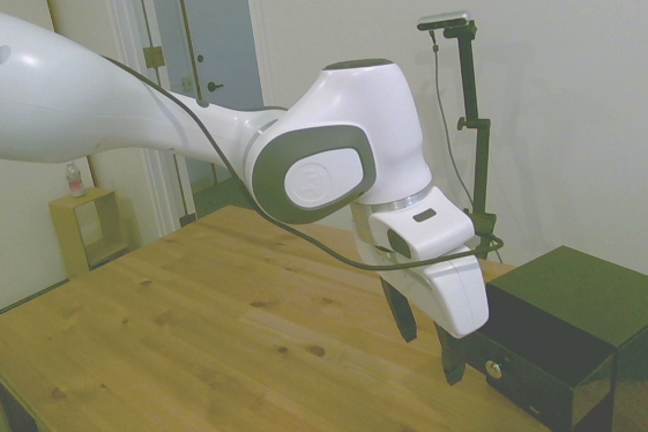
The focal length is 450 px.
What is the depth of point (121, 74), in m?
0.396
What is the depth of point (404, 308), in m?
0.543
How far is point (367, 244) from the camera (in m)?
0.531
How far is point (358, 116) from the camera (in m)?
0.397
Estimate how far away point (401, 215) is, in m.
0.419
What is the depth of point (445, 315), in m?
0.406
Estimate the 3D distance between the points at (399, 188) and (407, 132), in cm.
5.3
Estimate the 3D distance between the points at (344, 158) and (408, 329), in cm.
28.4
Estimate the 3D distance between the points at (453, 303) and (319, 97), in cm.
21.1
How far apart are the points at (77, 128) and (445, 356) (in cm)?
40.2
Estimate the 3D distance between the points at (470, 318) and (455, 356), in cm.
8.8
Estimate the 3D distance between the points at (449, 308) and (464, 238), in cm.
6.1
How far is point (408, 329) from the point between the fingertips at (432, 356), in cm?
4.2
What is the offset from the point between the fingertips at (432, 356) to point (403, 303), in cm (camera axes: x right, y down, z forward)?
-2.7, -5.3, 2.4
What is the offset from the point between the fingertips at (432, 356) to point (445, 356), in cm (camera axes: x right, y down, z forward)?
-0.5, -2.7, -6.0
